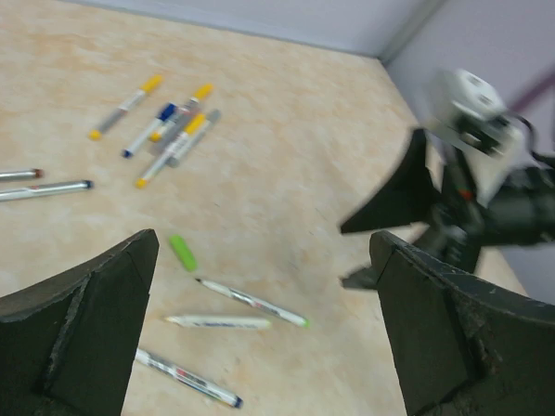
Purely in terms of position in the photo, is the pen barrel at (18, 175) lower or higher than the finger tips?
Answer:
higher
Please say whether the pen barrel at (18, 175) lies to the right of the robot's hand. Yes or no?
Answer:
no
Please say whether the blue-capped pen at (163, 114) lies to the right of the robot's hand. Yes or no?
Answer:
no
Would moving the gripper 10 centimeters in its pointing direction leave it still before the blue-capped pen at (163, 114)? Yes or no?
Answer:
yes
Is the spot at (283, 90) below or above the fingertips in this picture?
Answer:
above
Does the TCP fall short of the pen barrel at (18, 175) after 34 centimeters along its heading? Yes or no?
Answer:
no
